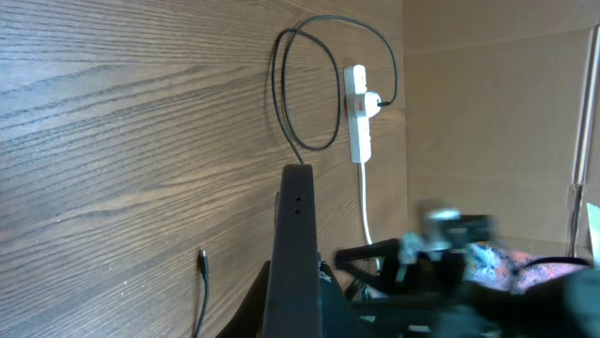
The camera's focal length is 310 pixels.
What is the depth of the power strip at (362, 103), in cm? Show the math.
Actual size ≈ 20.7 cm
Endpoints: (360, 64), (367, 160)
Size in the image = √((367 - 360)² + (160 - 64)²) = 96 px
Distance = focal length × actual size / size in the image = 310 × 20.7 / 96 = 66.8 cm
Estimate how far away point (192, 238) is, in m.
0.36
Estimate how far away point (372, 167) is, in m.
0.78
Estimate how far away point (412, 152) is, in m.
1.00
